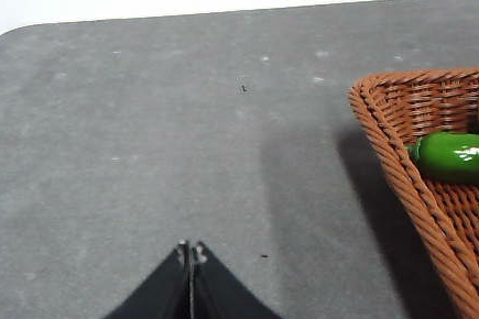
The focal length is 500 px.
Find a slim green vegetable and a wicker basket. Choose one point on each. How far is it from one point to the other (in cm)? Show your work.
Slim green vegetable: pixel (453, 157), depth ≈ 31.6 cm
Wicker basket: pixel (477, 229), depth ≈ 29.3 cm
Offset across the image ≈ 4.2 cm
Depth offset = 31.6 − 29.3 = 2.3 cm
Straight-line distance = √(offset across the image² + depth offset²) = √(4.2² + 2.3²) = 4.8 cm
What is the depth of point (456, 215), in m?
0.305
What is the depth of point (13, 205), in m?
0.365
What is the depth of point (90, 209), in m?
0.354
